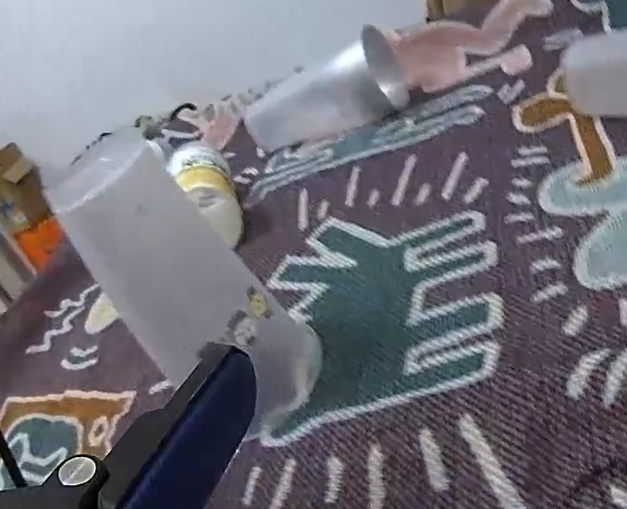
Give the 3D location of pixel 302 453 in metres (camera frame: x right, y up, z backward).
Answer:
(-0.009, -0.095, -0.265)

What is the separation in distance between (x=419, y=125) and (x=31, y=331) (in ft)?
1.357

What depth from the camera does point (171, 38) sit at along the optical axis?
196.8cm

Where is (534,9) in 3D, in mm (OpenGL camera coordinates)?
(212, 245, -498)

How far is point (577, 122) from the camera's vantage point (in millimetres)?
357

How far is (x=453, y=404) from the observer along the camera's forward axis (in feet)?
0.788

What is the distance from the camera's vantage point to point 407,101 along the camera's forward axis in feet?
1.695

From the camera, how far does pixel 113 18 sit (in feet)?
6.442

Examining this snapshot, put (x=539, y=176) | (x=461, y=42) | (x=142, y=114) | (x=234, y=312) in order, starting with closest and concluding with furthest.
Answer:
(x=234, y=312) < (x=539, y=176) < (x=461, y=42) < (x=142, y=114)

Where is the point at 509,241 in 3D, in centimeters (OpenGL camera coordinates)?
(10.8, 0.7, -30.4)

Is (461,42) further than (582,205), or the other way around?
(461,42)

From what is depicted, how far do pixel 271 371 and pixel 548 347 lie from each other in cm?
13.9

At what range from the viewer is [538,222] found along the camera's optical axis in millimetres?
304

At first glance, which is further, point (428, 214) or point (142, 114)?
point (142, 114)

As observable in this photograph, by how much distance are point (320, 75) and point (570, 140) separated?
9.50 inches

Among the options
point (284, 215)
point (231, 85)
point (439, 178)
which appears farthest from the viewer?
point (231, 85)

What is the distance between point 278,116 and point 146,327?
323mm

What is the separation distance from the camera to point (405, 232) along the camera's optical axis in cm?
36.1

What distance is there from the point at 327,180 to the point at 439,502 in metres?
0.305

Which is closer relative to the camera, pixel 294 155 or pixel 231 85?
pixel 294 155

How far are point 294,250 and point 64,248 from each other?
1.024 feet

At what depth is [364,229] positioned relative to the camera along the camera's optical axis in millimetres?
387

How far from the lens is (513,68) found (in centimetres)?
47.3
